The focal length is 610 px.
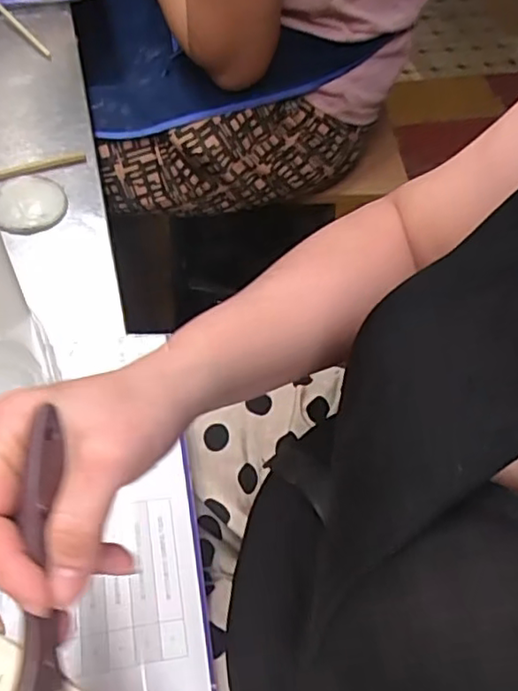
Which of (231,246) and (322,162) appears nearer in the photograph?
(322,162)

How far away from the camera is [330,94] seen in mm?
725

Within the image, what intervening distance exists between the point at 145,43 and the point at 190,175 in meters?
0.28

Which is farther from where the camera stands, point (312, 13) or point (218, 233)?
point (218, 233)

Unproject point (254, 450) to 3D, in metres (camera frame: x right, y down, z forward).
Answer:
(-0.004, 0.094, 0.550)

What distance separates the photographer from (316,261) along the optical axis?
36.9cm

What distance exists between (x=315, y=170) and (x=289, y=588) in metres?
0.57

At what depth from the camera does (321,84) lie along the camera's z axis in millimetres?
713

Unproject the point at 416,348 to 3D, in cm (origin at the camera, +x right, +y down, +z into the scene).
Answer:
(6.5, 0.1, 25.2)

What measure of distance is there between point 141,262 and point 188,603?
2.274 ft

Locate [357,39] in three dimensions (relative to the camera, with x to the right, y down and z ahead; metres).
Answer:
(0.110, -0.343, 0.685)

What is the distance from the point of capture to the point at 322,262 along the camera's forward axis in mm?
367

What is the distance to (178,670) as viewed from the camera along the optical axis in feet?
1.28

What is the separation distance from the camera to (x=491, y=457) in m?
0.20

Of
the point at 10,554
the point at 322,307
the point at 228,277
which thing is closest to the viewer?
the point at 10,554

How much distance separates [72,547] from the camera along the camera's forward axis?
239 millimetres

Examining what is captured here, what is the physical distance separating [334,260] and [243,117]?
405mm

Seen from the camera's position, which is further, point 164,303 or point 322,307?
point 164,303

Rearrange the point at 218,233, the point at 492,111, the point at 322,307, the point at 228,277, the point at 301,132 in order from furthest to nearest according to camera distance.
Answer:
1. the point at 492,111
2. the point at 228,277
3. the point at 218,233
4. the point at 301,132
5. the point at 322,307

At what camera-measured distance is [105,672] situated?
0.38 meters

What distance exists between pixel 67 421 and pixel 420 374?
145mm

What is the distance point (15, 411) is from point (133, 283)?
0.82 m

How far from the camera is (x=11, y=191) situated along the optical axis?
580 mm
